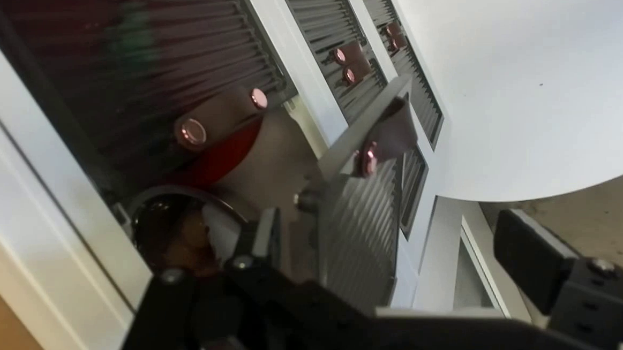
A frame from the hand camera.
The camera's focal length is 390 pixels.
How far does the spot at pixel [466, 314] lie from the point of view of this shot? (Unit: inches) about 4.0 in
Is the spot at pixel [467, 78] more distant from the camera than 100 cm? no
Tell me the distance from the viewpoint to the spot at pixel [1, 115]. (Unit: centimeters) about 14.5 cm
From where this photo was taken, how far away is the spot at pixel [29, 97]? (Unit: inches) about 6.2 in
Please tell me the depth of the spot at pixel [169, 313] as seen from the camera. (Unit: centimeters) about 9.4 cm
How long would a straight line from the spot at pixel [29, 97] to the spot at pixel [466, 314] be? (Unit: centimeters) about 17.6 cm
